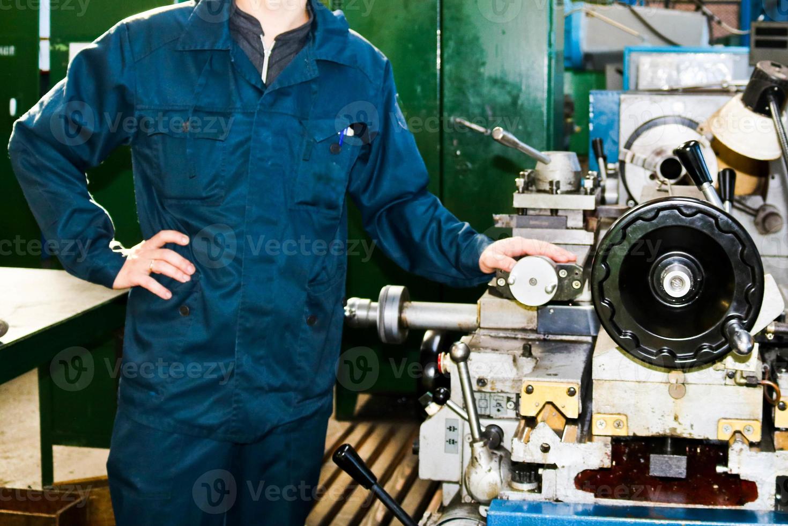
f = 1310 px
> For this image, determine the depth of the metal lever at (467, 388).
2.05 metres.
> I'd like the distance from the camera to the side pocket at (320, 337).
2.13 metres.
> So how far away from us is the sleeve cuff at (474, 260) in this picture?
2.09 metres.
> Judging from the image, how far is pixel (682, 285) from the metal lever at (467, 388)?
0.40 metres.
